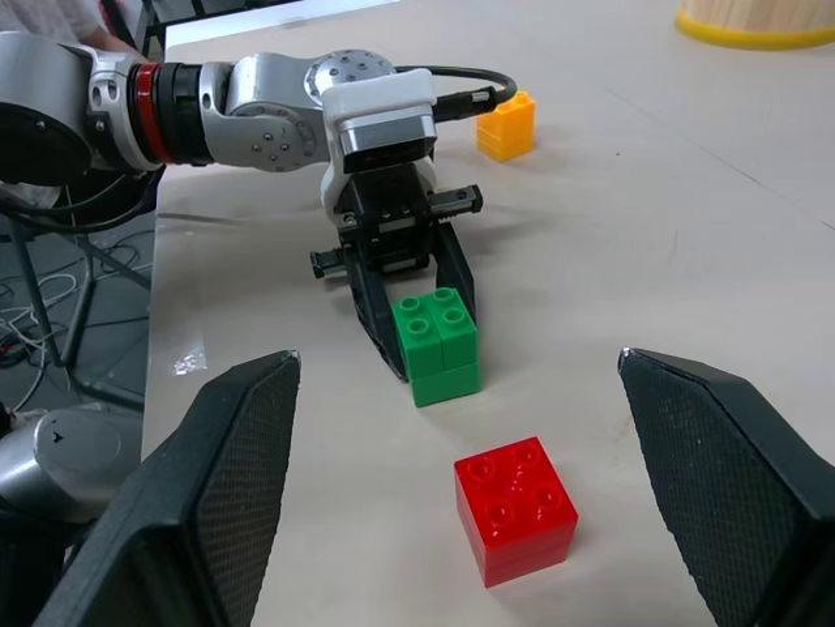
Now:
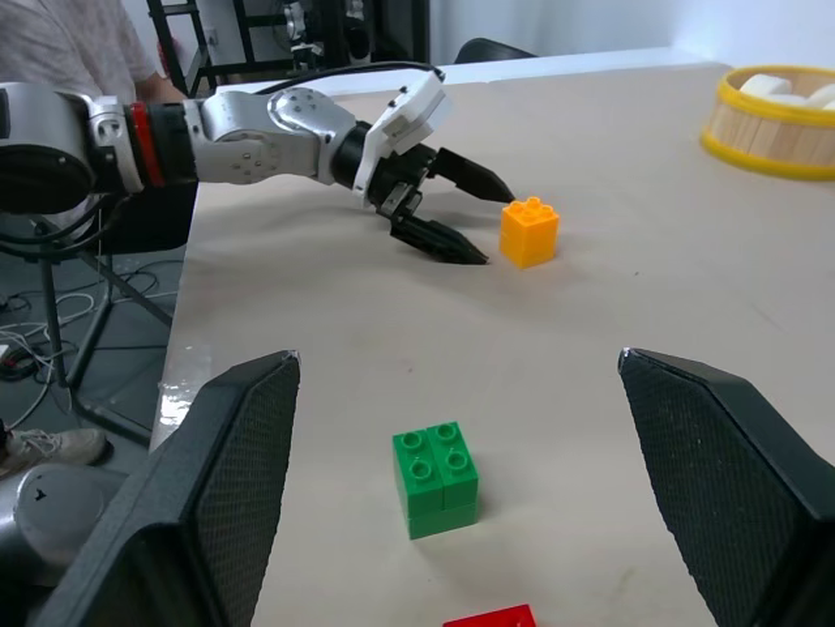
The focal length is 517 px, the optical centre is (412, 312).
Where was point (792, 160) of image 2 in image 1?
[772, 28]
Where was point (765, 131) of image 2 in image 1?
[740, 2]
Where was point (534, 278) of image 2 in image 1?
[512, 172]
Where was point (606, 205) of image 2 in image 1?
[581, 96]
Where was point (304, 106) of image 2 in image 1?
moved
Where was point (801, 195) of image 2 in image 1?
[783, 63]
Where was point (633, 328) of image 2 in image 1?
[618, 206]
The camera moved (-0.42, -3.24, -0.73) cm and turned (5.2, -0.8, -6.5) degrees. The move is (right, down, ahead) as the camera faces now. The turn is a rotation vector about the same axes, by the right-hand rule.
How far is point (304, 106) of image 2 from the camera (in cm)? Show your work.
Match in image 1: it moved, so can't triangulate
Depth ≈ 37.8 cm
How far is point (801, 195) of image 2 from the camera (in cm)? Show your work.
Match in image 1: (783, 63)
Lens distortion: small
With the camera's turn undone = (783, 63) rotated by (-5.2, 0.8, 6.5) degrees = (804, 158)
Shift in y = 158 − 195 = -37 px
Pixels from centre = 158 − 312 = -154 px
Depth = (focal length × move down − pixels from centre × move ahead) ÷ shift = (517 × (-3.24) − (-154) × (-0.73)) ÷ (-37) = (-1675.08 − 112.42) ÷ (-37) = -1787.5 ÷ (-37) = 48.3 cm
